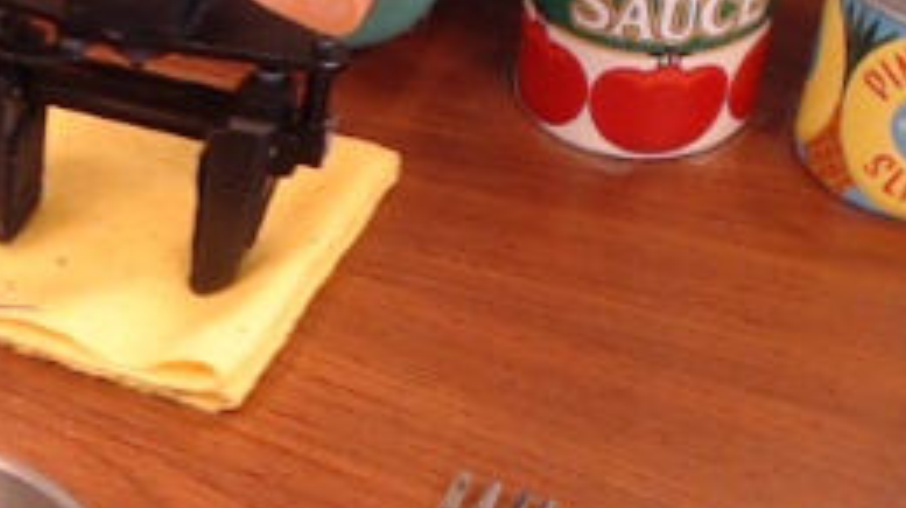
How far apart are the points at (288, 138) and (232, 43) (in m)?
0.028
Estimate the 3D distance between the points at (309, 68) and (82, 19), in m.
0.054
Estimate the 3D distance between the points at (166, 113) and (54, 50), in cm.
3.2
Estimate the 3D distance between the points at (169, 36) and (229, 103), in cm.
2.4
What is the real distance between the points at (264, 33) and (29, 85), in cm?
6.1
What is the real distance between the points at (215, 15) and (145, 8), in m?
0.020
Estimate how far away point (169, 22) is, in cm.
49.0
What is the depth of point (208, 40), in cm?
49.2
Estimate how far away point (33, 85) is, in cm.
51.9
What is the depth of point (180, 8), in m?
0.489
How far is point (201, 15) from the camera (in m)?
0.501
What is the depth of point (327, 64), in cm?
49.2
